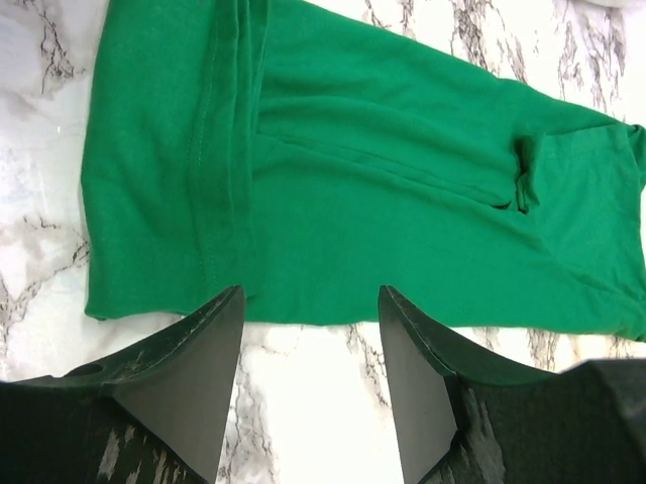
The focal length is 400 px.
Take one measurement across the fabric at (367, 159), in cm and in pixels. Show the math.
Actual size ≈ 19.6 cm
Opposite edges: (361, 319), (372, 27)
Size in pixels = sqrt((372 - 361)^2 + (319 - 27)^2) = 292 px
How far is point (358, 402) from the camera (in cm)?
25.7
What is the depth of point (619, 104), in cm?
42.5
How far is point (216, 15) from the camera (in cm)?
19.7
